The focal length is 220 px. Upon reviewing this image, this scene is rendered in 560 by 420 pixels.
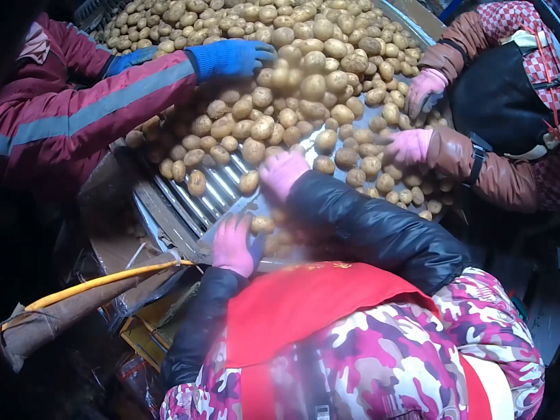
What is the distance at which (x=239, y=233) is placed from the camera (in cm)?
43.7

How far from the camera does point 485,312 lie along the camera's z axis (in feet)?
0.375

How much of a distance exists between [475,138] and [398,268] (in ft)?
1.265

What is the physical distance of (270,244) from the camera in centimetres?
49.2

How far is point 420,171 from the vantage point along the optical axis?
471 mm

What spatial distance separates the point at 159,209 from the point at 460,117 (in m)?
0.819

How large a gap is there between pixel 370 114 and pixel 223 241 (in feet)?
1.641

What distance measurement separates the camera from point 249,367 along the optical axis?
0.153 meters

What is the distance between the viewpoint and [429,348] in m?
0.105

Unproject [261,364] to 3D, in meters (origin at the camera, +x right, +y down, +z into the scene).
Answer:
(-0.020, 0.132, 0.151)

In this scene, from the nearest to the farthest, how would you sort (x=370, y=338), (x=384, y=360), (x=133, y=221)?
(x=384, y=360) → (x=370, y=338) → (x=133, y=221)

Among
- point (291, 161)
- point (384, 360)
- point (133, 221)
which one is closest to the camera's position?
point (384, 360)

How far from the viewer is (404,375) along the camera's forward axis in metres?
0.093

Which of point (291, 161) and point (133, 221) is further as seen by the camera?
point (133, 221)

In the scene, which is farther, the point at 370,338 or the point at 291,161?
the point at 291,161

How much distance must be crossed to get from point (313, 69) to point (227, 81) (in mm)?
190

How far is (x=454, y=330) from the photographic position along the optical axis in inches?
5.11

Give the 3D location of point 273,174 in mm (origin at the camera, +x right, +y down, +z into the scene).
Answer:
(-13, -67, 411)

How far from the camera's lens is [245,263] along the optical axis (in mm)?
418

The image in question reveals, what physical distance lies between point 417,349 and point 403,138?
457 millimetres

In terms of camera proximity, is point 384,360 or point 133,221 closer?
point 384,360

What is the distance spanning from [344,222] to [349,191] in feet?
0.170

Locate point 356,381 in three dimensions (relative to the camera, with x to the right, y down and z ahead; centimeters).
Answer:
(4.8, 11.8, 10.6)
